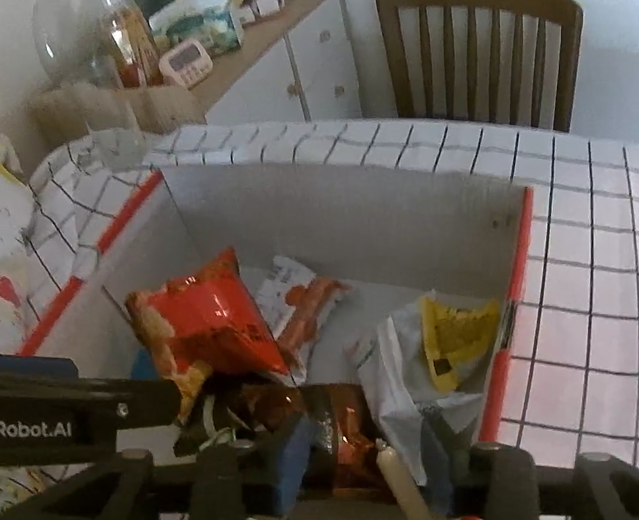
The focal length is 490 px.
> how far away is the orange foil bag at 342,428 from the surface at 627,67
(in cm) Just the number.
102.7
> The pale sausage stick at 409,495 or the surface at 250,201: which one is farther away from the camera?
surface at 250,201
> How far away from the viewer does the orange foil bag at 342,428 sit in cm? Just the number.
23.4
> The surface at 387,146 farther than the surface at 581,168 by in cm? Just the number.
8.2
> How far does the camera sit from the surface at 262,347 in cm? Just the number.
28.1
